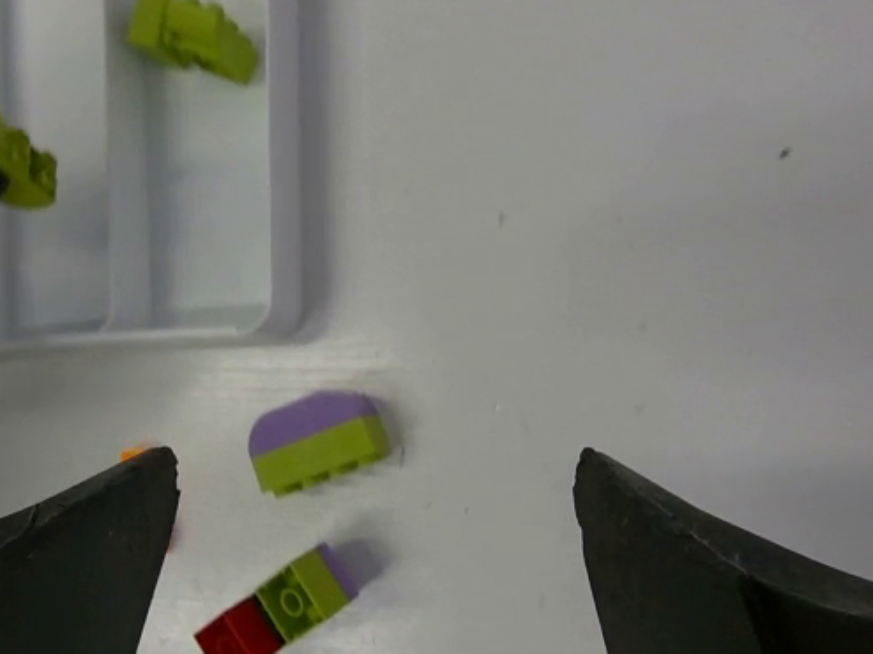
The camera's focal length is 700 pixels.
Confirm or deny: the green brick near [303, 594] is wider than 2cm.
yes
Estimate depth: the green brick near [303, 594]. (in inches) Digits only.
12.9
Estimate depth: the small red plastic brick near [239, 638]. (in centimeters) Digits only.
34.0
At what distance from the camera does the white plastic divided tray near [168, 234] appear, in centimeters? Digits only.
40.6
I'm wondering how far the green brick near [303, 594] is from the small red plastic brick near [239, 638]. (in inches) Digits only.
1.7
